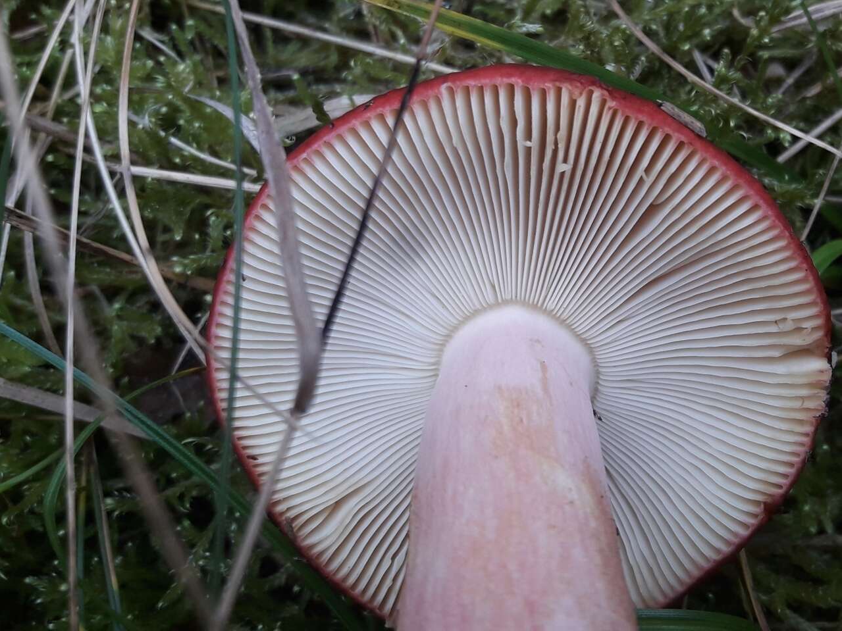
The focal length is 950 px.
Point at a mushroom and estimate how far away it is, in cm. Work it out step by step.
Pixel: (526, 356)
Opposite edges: (214, 372), (829, 340)
Size in the image = √((829 - 214)² + (372 - 340)²) = 616 px
Real size ≈ 8.0 cm
Distance from the camera = focal length · real size / size in the image = 950 · 8.0 / 616 = 12.3 cm
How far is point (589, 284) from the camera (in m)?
0.128
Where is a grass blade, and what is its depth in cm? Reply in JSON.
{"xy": [466, 29], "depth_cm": 13.4}
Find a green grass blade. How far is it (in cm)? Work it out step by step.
Pixel: (691, 620)
Opposite edges: (637, 618), (757, 626)
Size in the image = √((757 - 637)² + (626 - 618)²) = 120 px
Real size ≈ 1.6 cm
Distance from the camera = focal length · real size / size in the image = 950 · 1.6 / 120 = 12.7 cm
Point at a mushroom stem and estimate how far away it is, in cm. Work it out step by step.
Pixel: (513, 488)
Opposite edges: (510, 304), (513, 626)
Size in the image = √((513 - 510)² + (626 - 304)²) = 322 px
Real size ≈ 3.9 cm
Distance from the camera = focal length · real size / size in the image = 950 · 3.9 / 322 = 11.5 cm
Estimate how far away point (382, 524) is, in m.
0.143
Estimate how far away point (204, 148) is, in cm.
15.8
